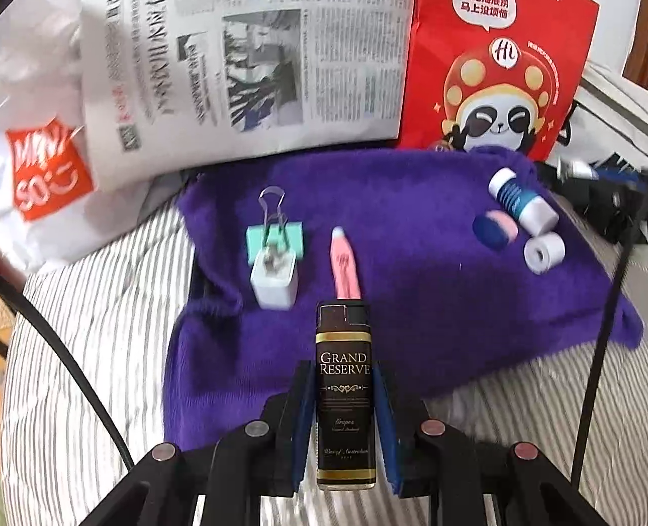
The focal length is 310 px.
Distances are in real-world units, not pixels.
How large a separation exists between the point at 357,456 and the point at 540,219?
25.5 centimetres

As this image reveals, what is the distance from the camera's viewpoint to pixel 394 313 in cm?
20.3

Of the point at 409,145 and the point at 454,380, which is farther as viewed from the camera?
the point at 409,145

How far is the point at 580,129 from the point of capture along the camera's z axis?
0.27m

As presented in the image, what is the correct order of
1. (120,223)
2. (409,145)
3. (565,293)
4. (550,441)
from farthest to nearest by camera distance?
(409,145), (120,223), (565,293), (550,441)

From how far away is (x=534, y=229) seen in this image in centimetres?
23.5

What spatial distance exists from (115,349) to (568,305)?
37.1 centimetres

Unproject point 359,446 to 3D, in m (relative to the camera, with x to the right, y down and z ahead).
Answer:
(0.012, 0.068, 0.099)

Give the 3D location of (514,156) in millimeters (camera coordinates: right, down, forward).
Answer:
(206, -123, 279)

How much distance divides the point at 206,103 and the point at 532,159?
0.38 meters

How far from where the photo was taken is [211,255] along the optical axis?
20.1 cm

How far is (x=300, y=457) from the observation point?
0.07 metres

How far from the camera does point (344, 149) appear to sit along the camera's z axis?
0.27 metres

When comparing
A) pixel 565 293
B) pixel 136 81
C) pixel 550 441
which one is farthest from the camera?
pixel 565 293

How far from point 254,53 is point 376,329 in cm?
22.8

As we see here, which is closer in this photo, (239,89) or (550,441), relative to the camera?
(550,441)

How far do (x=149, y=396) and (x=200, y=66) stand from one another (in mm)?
241

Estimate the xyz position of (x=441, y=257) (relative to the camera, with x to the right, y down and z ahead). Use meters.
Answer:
(0.093, -0.005, 0.234)

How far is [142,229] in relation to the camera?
0.27m

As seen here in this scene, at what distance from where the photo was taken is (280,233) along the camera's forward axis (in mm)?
225

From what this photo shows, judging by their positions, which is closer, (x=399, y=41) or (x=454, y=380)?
(x=454, y=380)

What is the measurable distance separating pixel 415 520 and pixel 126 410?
19.5cm

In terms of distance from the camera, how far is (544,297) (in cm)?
20.8
